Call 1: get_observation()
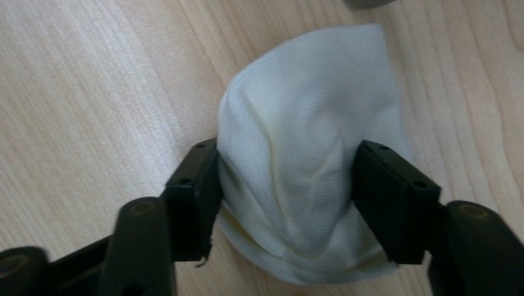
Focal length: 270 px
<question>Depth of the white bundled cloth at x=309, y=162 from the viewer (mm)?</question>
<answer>Approx. 77 mm.</answer>
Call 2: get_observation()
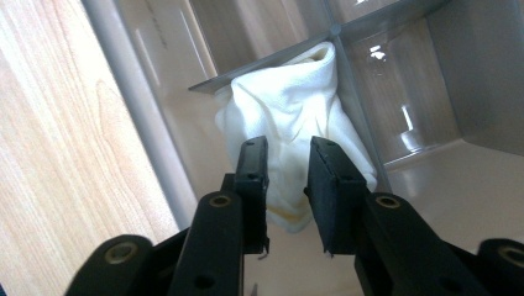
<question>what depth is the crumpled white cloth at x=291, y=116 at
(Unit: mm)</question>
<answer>Approx. 98 mm.</answer>
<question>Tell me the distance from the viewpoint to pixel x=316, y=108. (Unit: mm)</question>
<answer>Approx. 98 mm.</answer>
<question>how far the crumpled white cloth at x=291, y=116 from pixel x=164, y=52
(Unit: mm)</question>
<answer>Approx. 95 mm.</answer>
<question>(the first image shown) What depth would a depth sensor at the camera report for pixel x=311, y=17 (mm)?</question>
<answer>Approx. 103 mm.</answer>
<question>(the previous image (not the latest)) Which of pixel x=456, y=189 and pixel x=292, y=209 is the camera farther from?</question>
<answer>Pixel x=456, y=189.</answer>
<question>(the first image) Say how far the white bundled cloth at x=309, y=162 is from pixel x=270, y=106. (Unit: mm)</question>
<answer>Approx. 19 mm.</answer>
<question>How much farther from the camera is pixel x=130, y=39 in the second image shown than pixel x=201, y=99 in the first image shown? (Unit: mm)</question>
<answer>47 mm.</answer>
